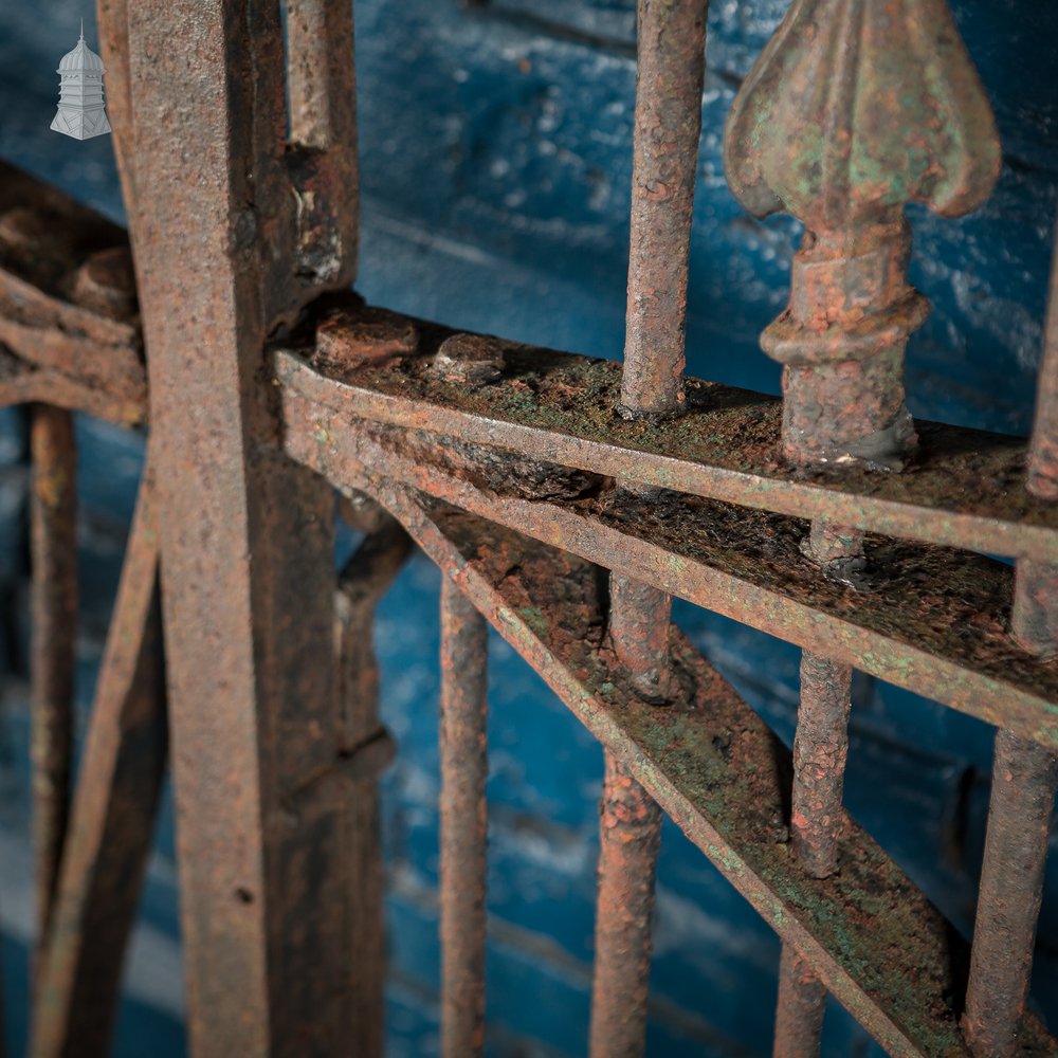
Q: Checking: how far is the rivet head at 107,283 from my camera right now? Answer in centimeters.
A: The camera is 66.9 centimeters from the rivet head at 107,283.
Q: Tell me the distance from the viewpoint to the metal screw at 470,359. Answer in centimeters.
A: Around 60.4 centimeters.
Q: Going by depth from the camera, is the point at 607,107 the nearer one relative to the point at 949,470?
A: No
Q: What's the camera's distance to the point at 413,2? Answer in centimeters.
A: The camera is 77.7 centimeters from the point at 413,2.
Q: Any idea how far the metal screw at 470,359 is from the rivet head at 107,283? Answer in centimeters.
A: It comes to 13.9 centimeters.
